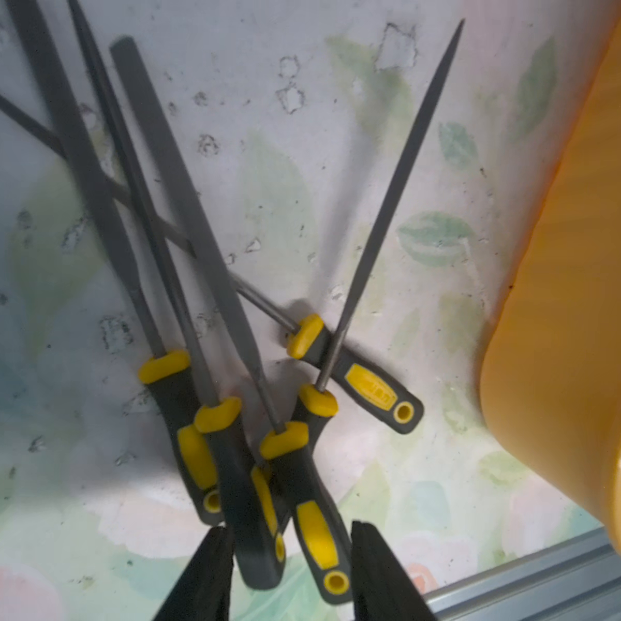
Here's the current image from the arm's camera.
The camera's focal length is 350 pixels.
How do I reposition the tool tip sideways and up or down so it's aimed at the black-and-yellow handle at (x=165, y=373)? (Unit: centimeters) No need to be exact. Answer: Left by 4 centimeters; up by 3 centimeters
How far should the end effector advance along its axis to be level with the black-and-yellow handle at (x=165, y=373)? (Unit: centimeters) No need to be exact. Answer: 3 centimeters
